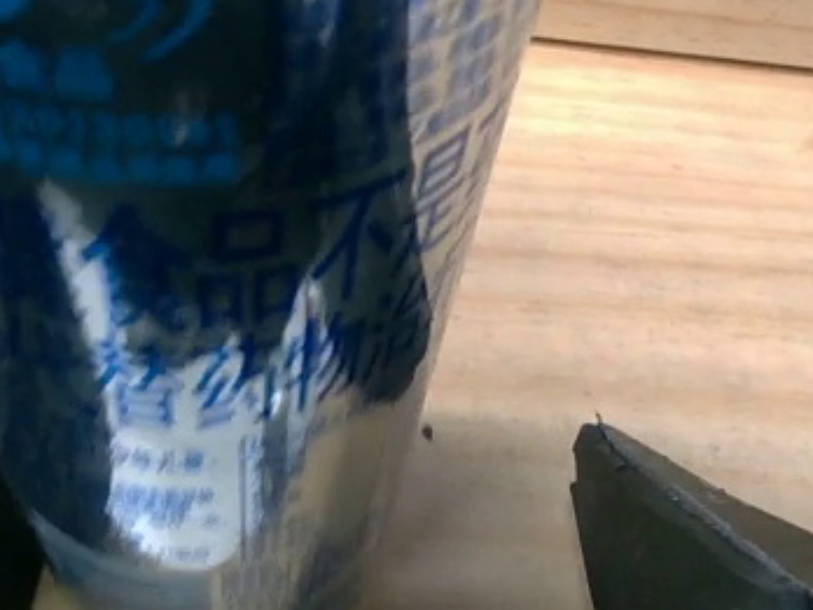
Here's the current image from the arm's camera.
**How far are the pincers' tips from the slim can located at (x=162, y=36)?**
107 millimetres

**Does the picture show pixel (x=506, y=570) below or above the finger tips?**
below

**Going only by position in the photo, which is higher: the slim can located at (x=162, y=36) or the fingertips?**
the slim can located at (x=162, y=36)

